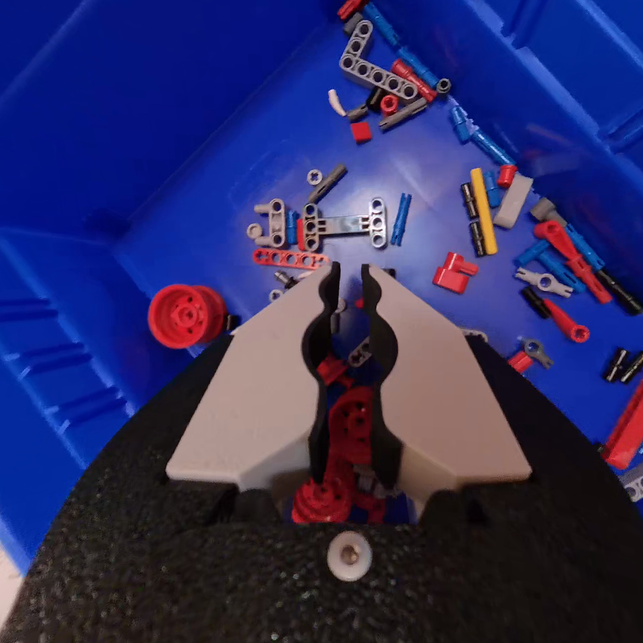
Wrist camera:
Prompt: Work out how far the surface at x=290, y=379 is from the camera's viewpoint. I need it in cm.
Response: Looks like 8.5 centimeters.

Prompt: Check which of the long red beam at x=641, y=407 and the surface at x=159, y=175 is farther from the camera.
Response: The surface at x=159, y=175 is the farther one.

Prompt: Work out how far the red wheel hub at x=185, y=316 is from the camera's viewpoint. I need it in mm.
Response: The camera is 190 millimeters from the red wheel hub at x=185, y=316.

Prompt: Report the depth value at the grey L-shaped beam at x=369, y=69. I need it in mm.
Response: The camera is 162 millimeters from the grey L-shaped beam at x=369, y=69.

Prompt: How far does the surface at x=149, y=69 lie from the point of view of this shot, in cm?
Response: That's 14.5 centimeters.

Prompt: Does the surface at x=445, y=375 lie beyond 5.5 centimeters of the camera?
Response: yes

